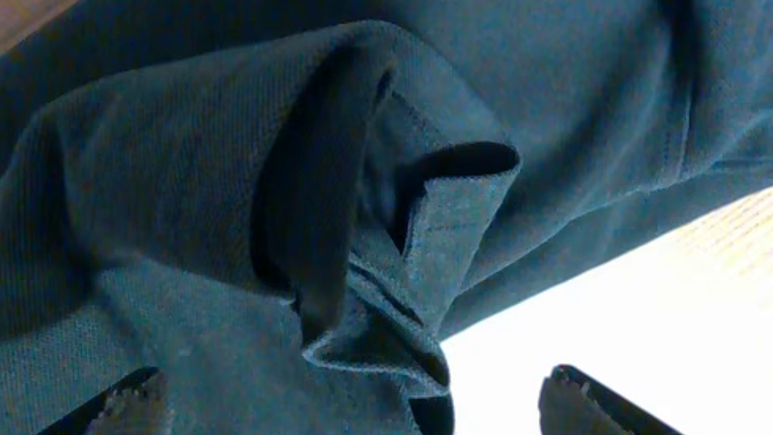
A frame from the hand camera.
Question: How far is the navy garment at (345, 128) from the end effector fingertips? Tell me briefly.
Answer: 4.8 cm, roughly.

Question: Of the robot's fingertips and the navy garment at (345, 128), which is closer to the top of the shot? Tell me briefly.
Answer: The navy garment at (345, 128) is closer to the top edge than the robot's fingertips.

